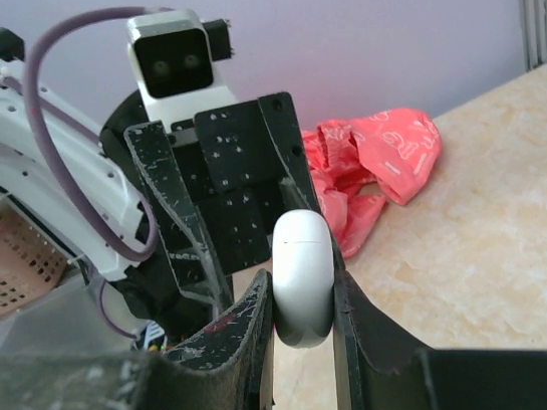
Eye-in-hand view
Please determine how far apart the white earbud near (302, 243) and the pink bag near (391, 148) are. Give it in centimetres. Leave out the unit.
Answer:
53.5
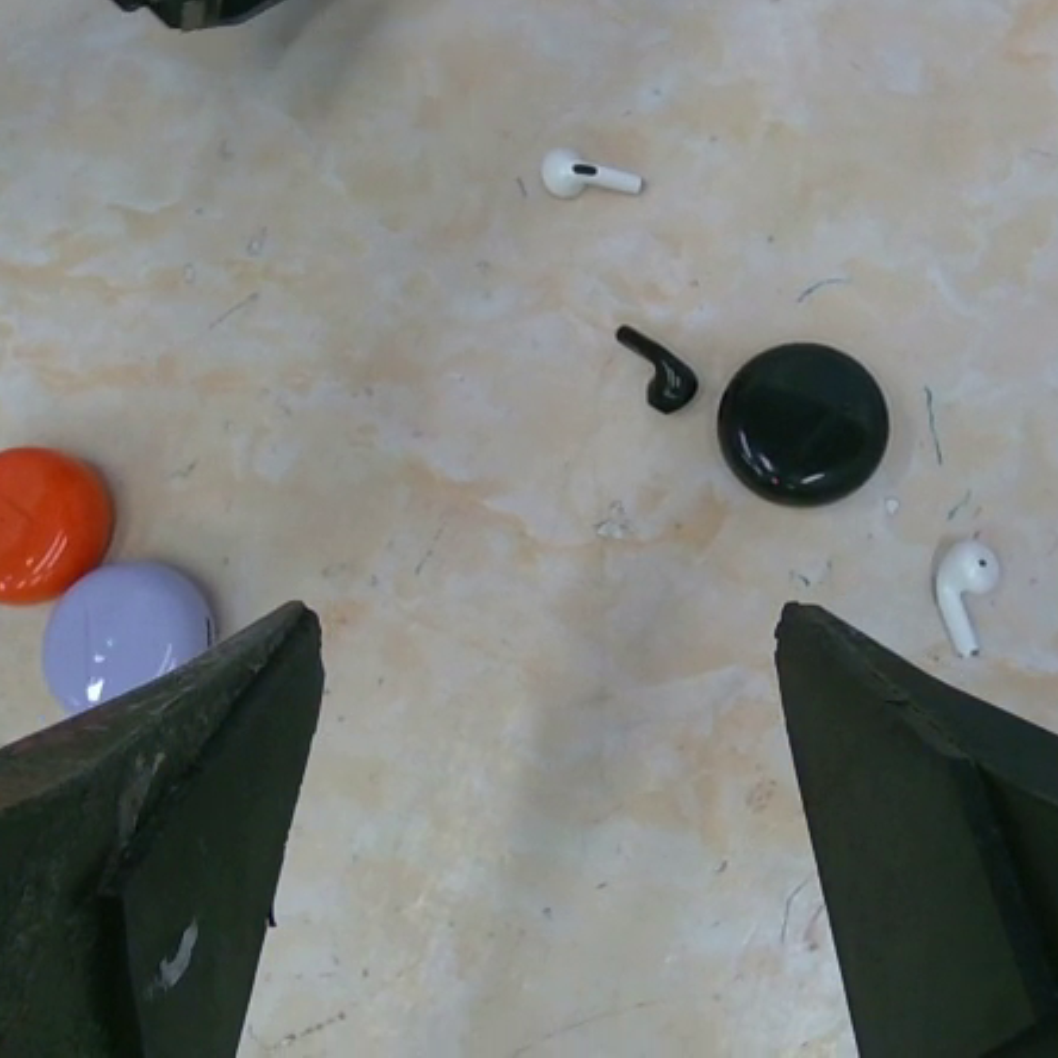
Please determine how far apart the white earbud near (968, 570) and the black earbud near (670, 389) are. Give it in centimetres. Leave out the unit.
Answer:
10.1
